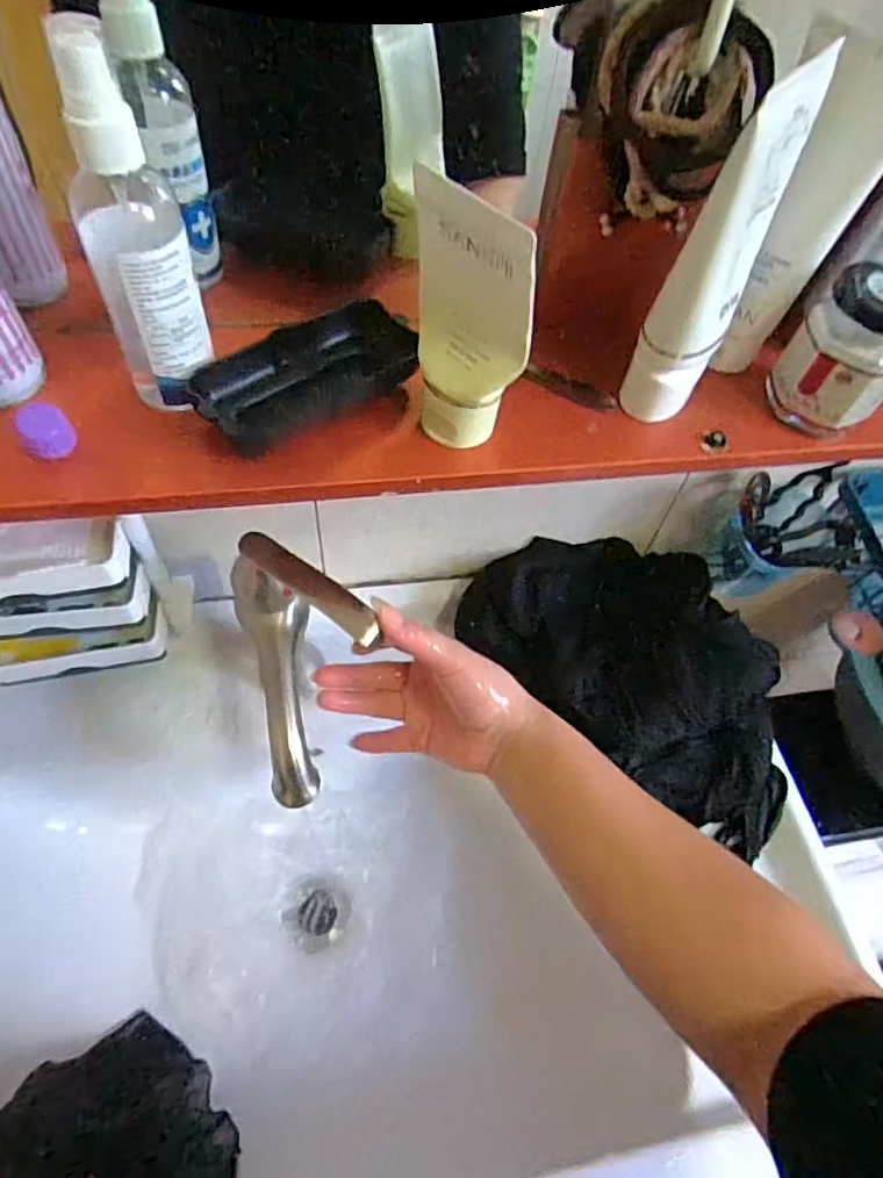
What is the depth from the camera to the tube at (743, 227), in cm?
28.5
